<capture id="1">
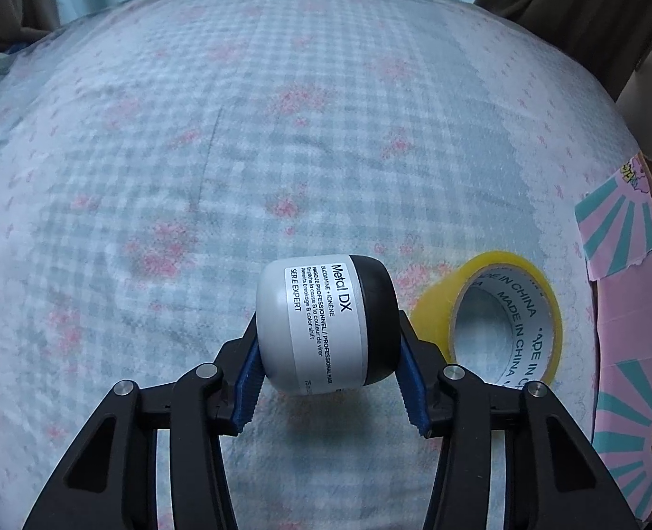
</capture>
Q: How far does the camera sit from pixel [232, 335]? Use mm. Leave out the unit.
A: 154
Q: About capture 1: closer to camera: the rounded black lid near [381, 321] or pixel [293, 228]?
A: rounded black lid near [381, 321]
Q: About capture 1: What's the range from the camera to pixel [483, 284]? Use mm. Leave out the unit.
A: 170
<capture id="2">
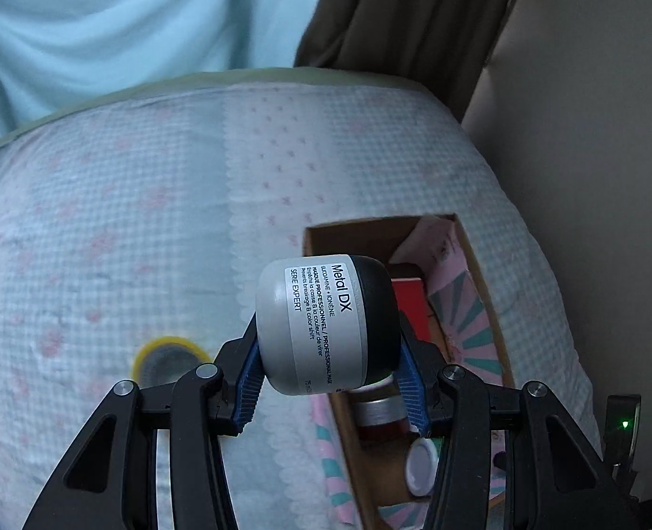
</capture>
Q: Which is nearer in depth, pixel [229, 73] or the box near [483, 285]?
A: box near [483, 285]
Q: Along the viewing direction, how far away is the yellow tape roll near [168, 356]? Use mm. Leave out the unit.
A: 279
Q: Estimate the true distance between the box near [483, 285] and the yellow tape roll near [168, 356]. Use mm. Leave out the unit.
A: 342
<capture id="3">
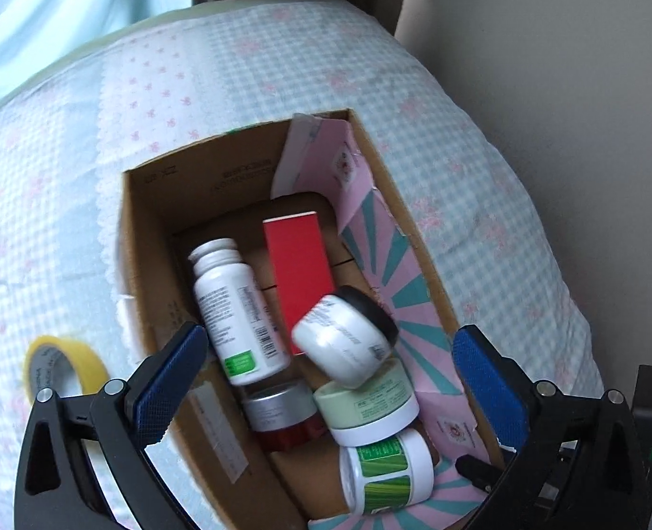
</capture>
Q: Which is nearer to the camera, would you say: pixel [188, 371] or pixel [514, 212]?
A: pixel [188, 371]
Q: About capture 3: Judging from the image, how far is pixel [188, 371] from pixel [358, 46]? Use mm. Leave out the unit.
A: 477
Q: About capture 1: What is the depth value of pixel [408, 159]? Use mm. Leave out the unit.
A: 199
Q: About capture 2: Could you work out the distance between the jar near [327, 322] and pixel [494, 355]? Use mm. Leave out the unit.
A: 239
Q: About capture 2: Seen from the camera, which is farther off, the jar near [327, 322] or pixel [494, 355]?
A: pixel [494, 355]
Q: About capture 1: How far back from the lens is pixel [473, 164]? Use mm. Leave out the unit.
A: 205
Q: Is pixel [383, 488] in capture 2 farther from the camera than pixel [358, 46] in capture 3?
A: No.
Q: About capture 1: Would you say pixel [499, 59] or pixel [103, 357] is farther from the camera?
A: pixel [499, 59]
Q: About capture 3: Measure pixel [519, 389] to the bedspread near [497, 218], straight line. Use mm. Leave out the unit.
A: 303
